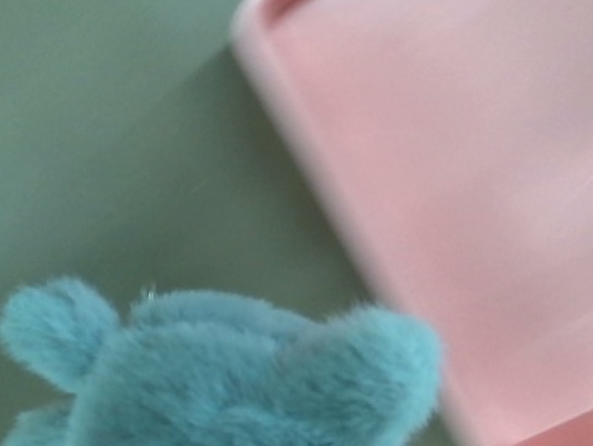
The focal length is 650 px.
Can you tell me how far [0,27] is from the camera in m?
0.310

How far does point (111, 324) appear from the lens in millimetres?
112

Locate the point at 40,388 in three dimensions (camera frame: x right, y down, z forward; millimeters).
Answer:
(-149, 97, 367)

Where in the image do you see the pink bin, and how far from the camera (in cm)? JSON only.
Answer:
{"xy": [548, 169], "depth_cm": 34.5}

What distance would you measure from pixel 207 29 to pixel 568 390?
29.6 centimetres

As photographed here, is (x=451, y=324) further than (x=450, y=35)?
Yes

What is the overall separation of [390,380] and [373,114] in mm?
249

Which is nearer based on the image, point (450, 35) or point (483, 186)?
point (450, 35)

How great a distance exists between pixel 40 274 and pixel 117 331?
0.864ft

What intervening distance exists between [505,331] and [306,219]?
0.450ft

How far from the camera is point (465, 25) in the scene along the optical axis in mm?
320

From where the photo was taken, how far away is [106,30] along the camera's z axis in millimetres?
313

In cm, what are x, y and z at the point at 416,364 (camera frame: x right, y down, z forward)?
(1.9, 2.2, 9.9)

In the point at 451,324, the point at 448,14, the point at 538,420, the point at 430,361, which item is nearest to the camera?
the point at 430,361

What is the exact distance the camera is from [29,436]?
0.413ft

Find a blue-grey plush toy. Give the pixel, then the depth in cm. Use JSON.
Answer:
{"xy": [234, 436], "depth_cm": 9.6}

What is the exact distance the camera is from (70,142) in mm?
329

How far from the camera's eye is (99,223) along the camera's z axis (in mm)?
343

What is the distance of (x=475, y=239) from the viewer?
356mm
